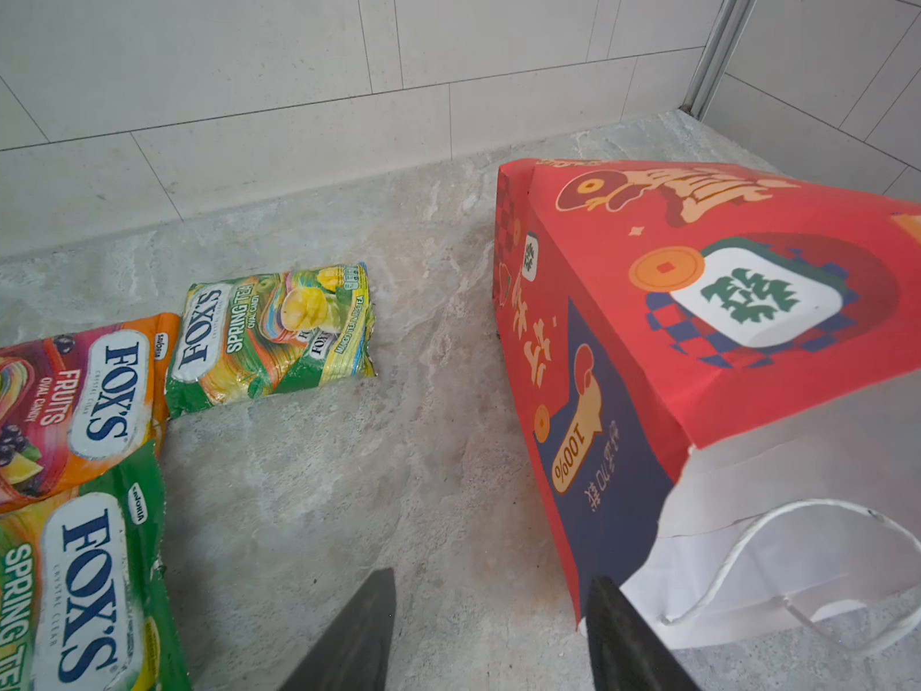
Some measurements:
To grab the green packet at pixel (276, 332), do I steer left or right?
Left.
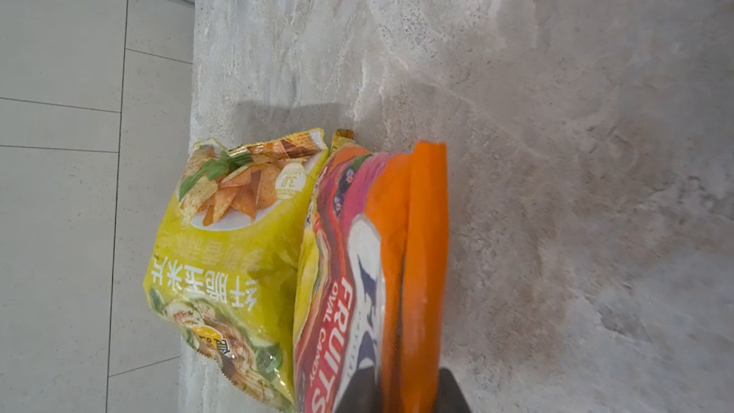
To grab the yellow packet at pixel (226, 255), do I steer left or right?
Left.
